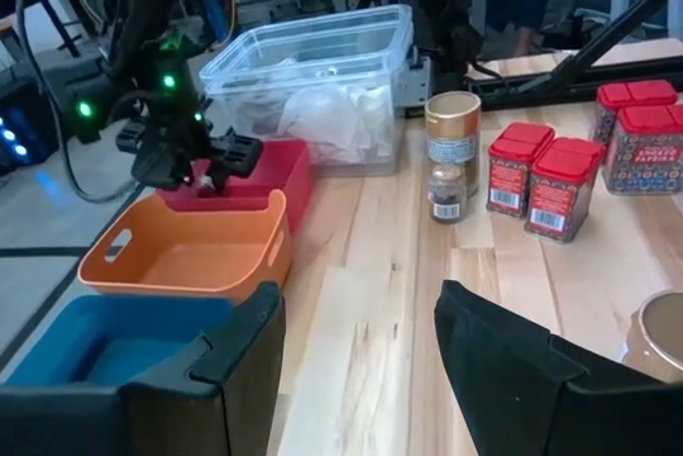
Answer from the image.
Is the gripper currently to the right of the orange tray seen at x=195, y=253, so that it must move left? Answer: yes
how far forward along the gripper's axis is the red pack seen at x=524, y=139 relative to the finger tips Answer: approximately 33.3 cm
Can you see if the red pack seen at x=524, y=139 is left of the fingertips? Answer: no
Would the gripper still be short of the orange tray after advancing 20 cm in the direction it points? Answer: yes
